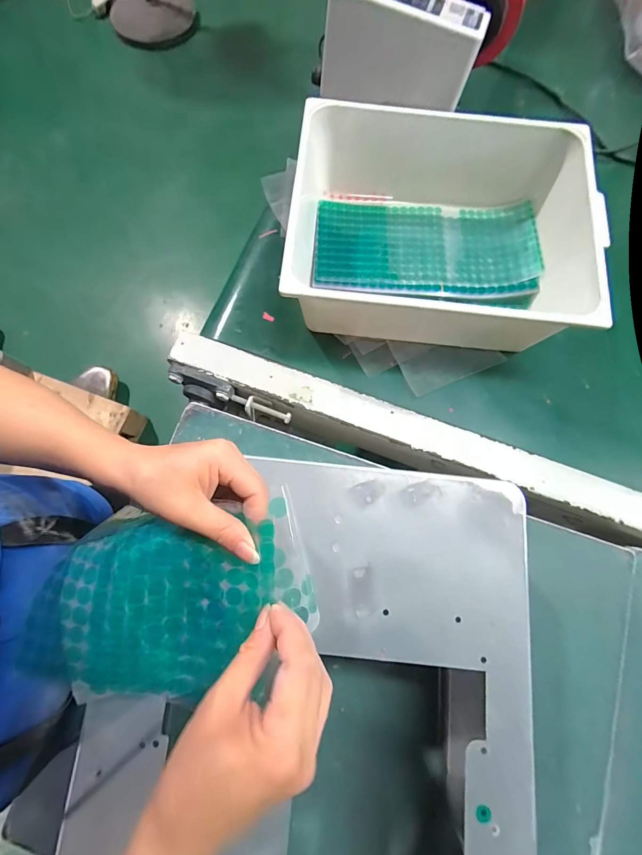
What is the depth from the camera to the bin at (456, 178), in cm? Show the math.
Edges: (287, 227), (609, 227)
Physical size across the line of sight ≈ 41.8 cm
Size in the image = 609 - 287 = 322 px
Focal length ≈ 350 px
Distance from the camera = focal length · physical size / size in the image = 350 · 41.8 / 322 = 45.4 cm
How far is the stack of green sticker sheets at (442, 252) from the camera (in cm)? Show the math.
Edges: (312, 252), (542, 255)
Physical size across the line of sight ≈ 32.9 cm
Size in the image = √((542 - 312)² + (255 - 252)²) = 230 px
Distance from the camera = focal length · physical size / size in the image = 350 · 32.9 / 230 = 50.1 cm
